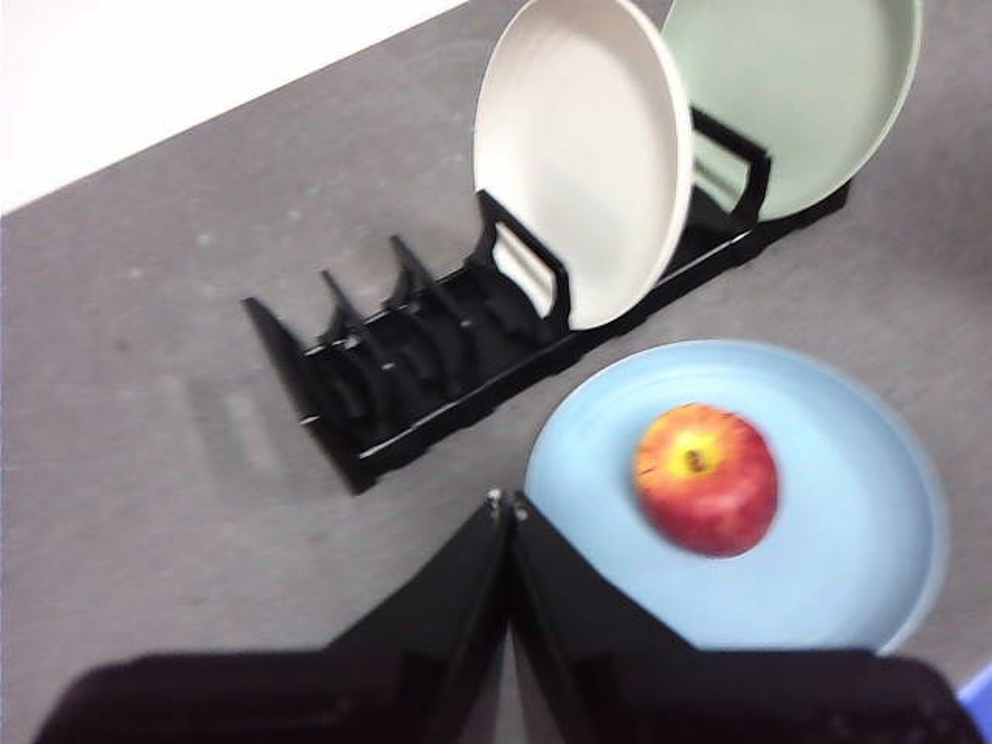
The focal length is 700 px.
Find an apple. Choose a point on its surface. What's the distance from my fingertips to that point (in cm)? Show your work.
Where the fingertips would meet: at (507, 515), depth ≈ 13.3 cm
Apple: at (704, 465), depth ≈ 35.6 cm
Ahead = object depth - fingertip depth = 35.6 - 13.3 = 22.3 cm
Right of the fingertips ≈ 10.0 cm
Down from the fingertips ≈ 2.0 cm
Straight-line distance = √(ahead² + right² + down²) = √(22.3² + 10.0² + 2.0²) = 24.5 cm
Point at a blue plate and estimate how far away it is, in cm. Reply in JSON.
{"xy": [845, 572], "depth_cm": 34.7}
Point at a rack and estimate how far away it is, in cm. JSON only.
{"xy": [391, 380], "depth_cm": 45.9}
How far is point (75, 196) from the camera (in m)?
0.704
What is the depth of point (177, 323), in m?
0.560
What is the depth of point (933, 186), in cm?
50.4
